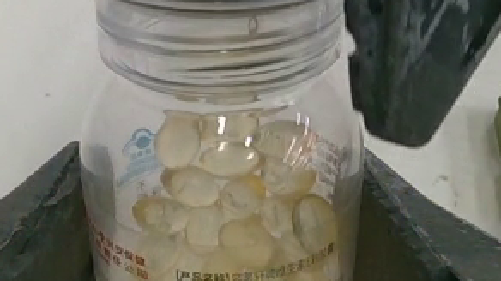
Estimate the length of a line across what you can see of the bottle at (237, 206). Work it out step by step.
Physical span: about 4.6 cm
Opposite edges: (86, 206), (357, 206)
Apparent span = 357 - 86 = 271 px
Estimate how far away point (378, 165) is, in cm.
12.8
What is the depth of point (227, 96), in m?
0.10
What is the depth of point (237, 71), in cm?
9.4
